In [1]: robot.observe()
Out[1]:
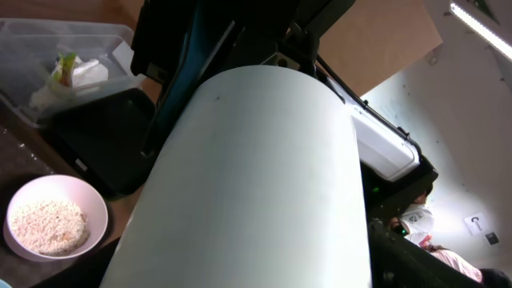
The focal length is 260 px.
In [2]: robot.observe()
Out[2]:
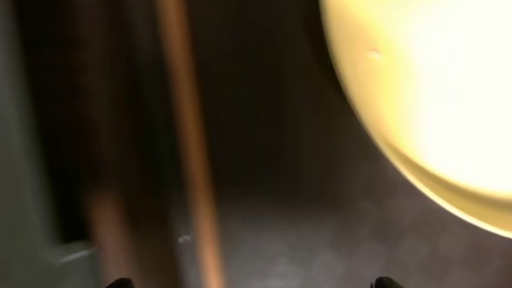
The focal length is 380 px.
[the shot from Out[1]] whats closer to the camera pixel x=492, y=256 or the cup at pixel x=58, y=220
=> the cup at pixel x=58, y=220
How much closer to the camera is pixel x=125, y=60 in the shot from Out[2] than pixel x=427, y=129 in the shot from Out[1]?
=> 2.93 metres
